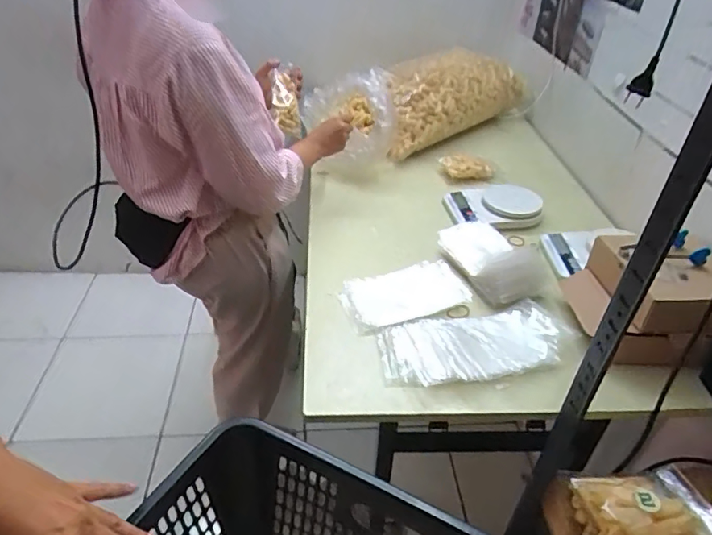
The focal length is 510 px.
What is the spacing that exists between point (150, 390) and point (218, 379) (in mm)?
750

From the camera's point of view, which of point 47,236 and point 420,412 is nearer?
point 420,412

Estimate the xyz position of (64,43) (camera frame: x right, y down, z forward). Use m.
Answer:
(-0.753, -0.578, 1.320)

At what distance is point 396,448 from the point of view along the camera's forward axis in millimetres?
874

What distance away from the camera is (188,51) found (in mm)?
644

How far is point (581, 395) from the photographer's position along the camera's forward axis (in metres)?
0.544

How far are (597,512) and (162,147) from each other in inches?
28.23

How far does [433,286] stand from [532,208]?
31.2 cm

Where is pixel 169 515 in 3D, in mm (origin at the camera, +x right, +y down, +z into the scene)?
(-191, 253, 523)

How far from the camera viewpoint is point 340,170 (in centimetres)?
113.2

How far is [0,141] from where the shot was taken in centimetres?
150.4

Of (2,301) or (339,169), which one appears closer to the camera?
(339,169)

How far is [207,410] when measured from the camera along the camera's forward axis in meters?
1.733

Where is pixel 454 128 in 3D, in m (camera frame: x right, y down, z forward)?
(0.249, -0.351, 1.292)

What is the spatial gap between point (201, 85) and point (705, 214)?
71.1 cm

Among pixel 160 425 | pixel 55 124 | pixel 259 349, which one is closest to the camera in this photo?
pixel 259 349

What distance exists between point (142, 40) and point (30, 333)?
4.739ft

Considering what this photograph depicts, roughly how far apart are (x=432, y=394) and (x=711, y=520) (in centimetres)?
32.7

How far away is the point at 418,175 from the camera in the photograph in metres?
1.157

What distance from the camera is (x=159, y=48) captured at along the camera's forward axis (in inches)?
25.03

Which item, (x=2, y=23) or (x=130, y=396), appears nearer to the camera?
(x=2, y=23)

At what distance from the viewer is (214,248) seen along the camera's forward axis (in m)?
0.866

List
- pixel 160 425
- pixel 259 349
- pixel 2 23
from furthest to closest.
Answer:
pixel 160 425 → pixel 2 23 → pixel 259 349
